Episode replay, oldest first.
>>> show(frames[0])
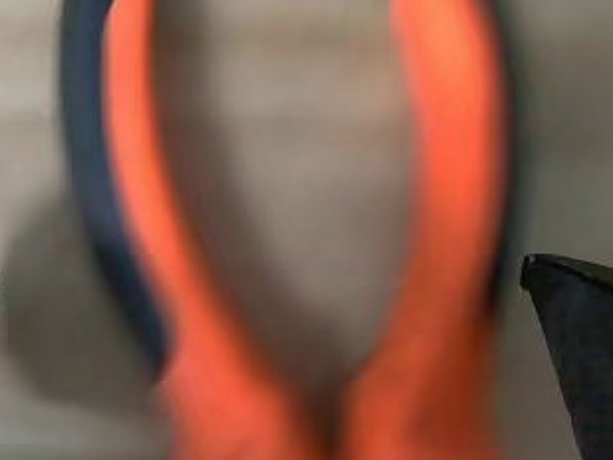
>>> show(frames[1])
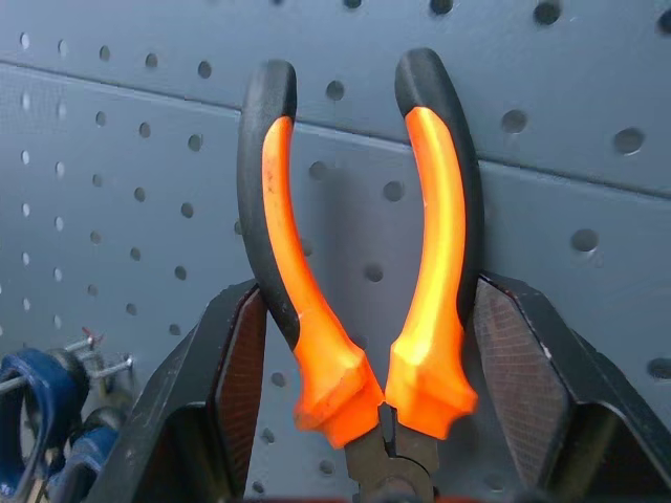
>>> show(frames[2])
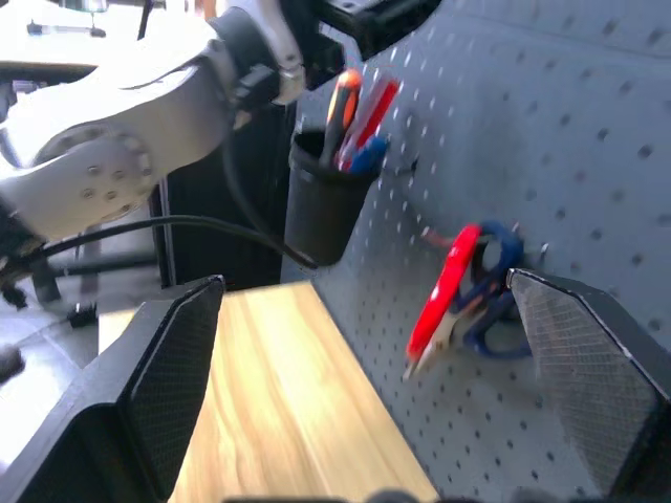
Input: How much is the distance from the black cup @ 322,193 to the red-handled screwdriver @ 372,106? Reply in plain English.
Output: roughly 7.9 centimeters
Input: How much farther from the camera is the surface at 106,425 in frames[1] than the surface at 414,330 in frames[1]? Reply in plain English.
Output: The gap is 6.1 centimeters.
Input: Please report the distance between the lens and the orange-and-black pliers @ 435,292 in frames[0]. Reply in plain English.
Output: The orange-and-black pliers @ 435,292 in frames[0] sits about 10.2 centimeters away.
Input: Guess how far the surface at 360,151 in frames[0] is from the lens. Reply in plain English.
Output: Maybe 11.4 centimeters.
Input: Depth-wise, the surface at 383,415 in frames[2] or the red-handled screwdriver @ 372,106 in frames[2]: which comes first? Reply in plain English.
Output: Going with the red-handled screwdriver @ 372,106 in frames[2].
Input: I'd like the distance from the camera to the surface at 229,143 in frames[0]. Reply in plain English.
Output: About 11.1 centimeters.
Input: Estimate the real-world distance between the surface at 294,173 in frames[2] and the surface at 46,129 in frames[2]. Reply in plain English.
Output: ~19.2 centimeters
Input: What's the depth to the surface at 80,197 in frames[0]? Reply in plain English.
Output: Its depth is about 9.9 centimeters.
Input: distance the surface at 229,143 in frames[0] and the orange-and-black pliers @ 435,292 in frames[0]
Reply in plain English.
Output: Estimated: 3.5 centimeters.
